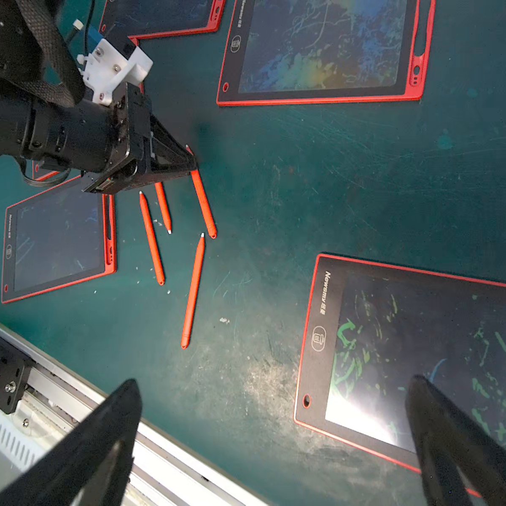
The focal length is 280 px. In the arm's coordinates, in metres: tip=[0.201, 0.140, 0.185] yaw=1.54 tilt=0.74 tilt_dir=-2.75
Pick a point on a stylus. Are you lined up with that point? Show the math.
Stylus: at (200, 246)
Where the gripper would land, going straight down: (338, 337)
Offset right in the image ≈ -0.149 m
Offset up in the image ≈ 0.084 m
Image right, in the arm's axes = (cos(yaw), sin(yaw)) = (cos(1.54), sin(1.54)) = (0.031, 1.000)
Image up, in the arm's axes = (-sin(yaw), cos(yaw)) = (-1.000, 0.031)
Move = offset right * image right + offset up * image up = -0.149 * (0.031, 1.000) + 0.084 * (-1.000, 0.031) = (-0.089, -0.146) m
Target = tip + move = (0.201, 0.140) + (-0.089, -0.146) = (0.112, -0.006) m
Distance to move = sqrt((-0.089)^2 + (-0.146)^2) = 0.171 m
Lined up (within 0.02 m)? 0.171 >= 0.02, so no
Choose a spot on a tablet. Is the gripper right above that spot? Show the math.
Tablet: at (60, 225)
Where the gripper would land, going straight down: (338, 337)
Offset right in the image ≈ -0.388 m
Offset up in the image ≈ 0.124 m
Image right, in the arm's axes = (cos(yaw), sin(yaw)) = (cos(1.54), sin(1.54)) = (0.031, 1.000)
Image up, in the arm's axes = (-sin(yaw), cos(yaw)) = (-1.000, 0.031)
Move = offset right * image right + offset up * image up = -0.388 * (0.031, 1.000) + 0.124 * (-1.000, 0.031) = (-0.136, -0.384) m
Target = tip + move = (0.201, 0.140) + (-0.136, -0.384) = (0.065, -0.244) m
Distance to move = sqrt((-0.136)^2 + (-0.384)^2) = 0.407 m
Lined up (within 0.02 m)? 0.407 >= 0.02, so no
